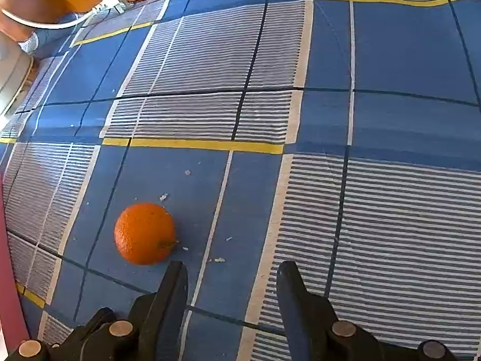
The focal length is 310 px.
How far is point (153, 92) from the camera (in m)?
0.260
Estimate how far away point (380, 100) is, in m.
0.179
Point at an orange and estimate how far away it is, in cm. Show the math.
Pixel: (143, 226)
Edge pixels: (140, 203), (148, 264)
Span in the image = sqrt((148 - 140)^2 + (264 - 203)^2) = 62 px
Actual span ≈ 3.7 cm
Distance from the camera = focal length * actual span / span in the image = 310 * 3.7 / 62 = 18.5 cm
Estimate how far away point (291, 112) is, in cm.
20.1
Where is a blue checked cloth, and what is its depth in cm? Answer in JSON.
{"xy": [427, 133], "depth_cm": 16.0}
